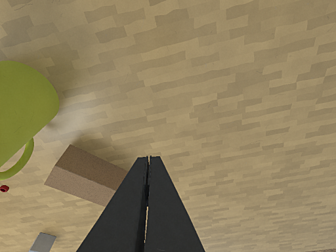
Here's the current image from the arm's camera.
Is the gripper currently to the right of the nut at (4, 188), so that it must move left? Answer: yes
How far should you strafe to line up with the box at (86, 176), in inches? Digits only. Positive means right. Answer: -4.3
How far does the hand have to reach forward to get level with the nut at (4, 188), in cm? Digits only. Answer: 15.1
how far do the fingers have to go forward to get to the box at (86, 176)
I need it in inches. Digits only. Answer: 4.3
